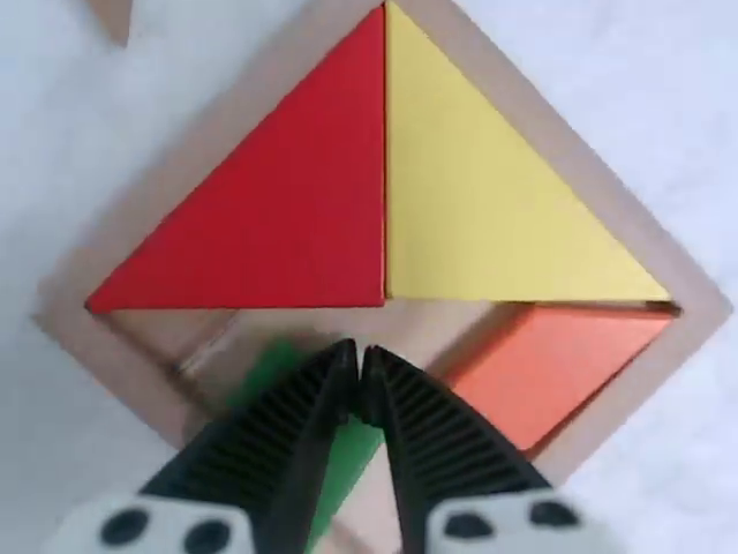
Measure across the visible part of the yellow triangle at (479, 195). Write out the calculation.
Physical size ≈ 4.6 cm
Edge pixels: (387, 282), (530, 148)
Size in pixels = sqrt((530 - 387)^2 + (282 - 148)^2) = 196 px
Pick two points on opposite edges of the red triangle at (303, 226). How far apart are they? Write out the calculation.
Physical size ≈ 4.8 cm
Edge pixels: (231, 154), (380, 303)
Size in pixels = sqrt((380 - 231)^2 + (303 - 154)^2) = 211 px
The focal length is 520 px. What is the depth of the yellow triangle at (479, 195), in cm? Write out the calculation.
Depth = focal length * physical size / size in pixels = 520 * 4.6 / 196 = 12.2 cm
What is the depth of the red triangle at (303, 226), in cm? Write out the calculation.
Depth = focal length * physical size / size in pixels = 520 * 4.8 / 211 = 11.8 cm
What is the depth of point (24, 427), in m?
0.128
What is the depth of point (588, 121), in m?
0.133
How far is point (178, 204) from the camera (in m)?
0.119
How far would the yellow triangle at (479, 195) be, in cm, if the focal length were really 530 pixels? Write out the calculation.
Depth = focal length * physical size / size in pixels = 530 * 4.6 / 196 = 12.4 cm
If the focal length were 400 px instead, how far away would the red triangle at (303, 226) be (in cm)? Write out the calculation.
Depth = focal length * physical size / size in pixels = 400 * 4.8 / 211 = 9.1 cm
